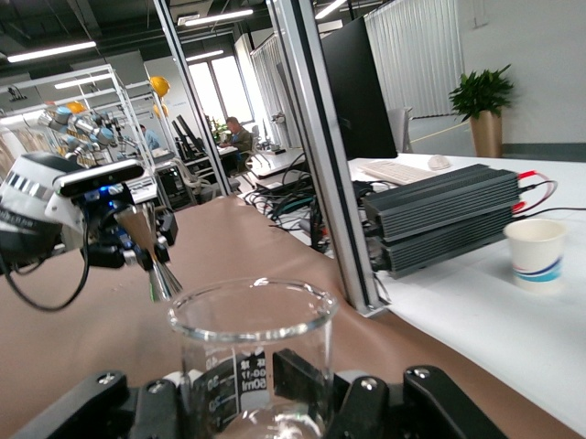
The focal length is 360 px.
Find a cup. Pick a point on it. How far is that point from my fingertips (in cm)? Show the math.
Where the fingertips would meet: at (271, 349), depth ≈ 16.4 cm
Cup: at (257, 334), depth ≈ 9.8 cm
Ahead = object depth - fingertip depth = 9.8 - 16.4 = -6.6 cm
Right of the fingertips ≈ 0.0 cm
Down from the fingertips ≈ -2.8 cm
Straight-line distance = √(ahead² + right² + down²) = √((-6.6)² + 0.0² + (-2.8)²) = 7.2 cm
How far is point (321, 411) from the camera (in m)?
0.093
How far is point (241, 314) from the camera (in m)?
0.138
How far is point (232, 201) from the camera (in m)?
1.477
